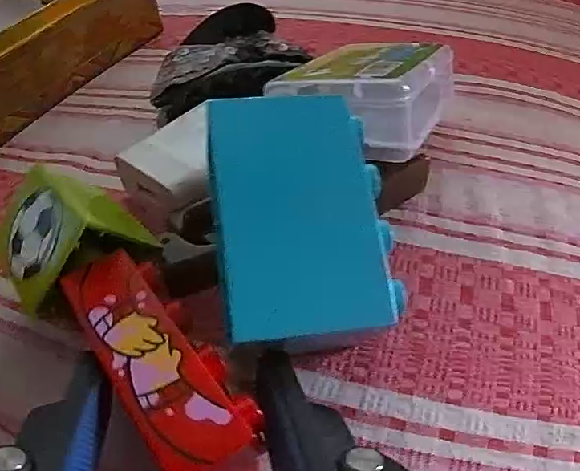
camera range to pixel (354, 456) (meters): 0.081
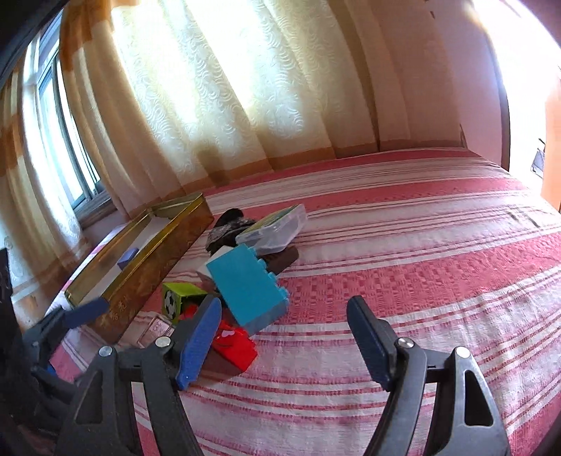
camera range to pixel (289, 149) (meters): 0.465
